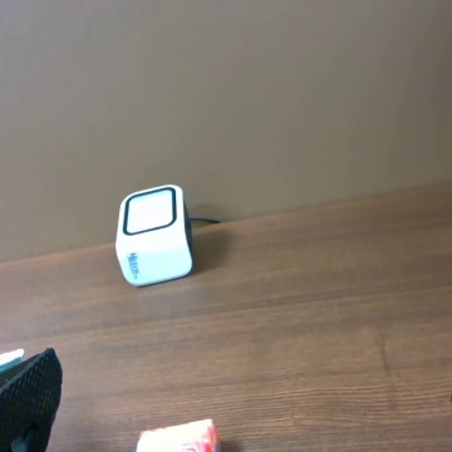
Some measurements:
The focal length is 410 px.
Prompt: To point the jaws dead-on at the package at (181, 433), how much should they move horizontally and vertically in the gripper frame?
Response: 5.2 cm to the left, then 17.2 cm down.

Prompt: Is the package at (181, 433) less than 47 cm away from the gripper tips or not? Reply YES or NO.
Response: YES.

